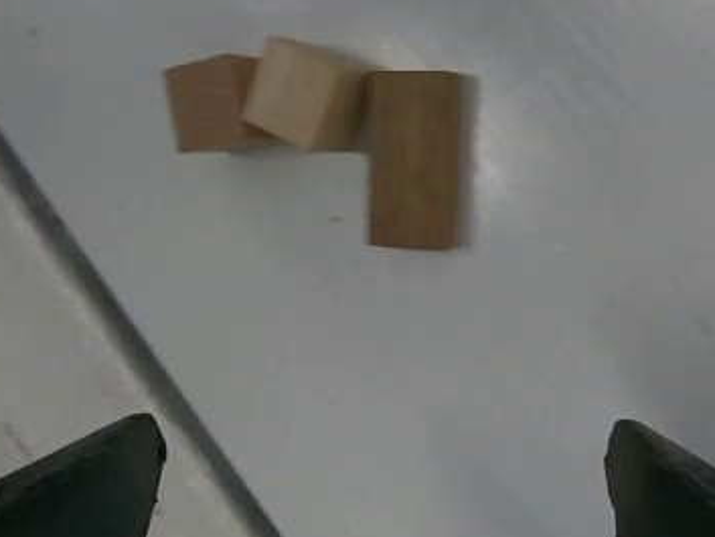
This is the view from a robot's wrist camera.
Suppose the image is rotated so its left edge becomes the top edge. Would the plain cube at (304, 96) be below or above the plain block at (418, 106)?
above
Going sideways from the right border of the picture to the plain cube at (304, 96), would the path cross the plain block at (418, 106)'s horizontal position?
yes
